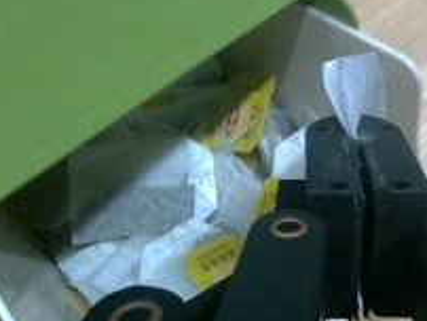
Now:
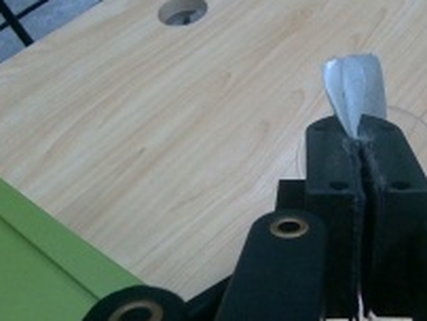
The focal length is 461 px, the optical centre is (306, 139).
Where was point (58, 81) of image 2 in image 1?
out of view
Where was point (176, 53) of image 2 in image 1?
out of view
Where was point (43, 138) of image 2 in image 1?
out of view
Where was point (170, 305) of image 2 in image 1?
on the gripper
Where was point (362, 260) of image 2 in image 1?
on the gripper
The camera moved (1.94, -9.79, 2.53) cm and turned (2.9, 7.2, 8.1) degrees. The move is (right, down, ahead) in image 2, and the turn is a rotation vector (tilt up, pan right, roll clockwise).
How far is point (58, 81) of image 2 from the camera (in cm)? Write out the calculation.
Same point in image 1: out of view, so can't triangulate
Estimated depth ≈ 40.3 cm
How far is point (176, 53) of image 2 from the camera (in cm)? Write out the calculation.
Same point in image 1: out of view, so can't triangulate
Estimated depth ≈ 41.7 cm
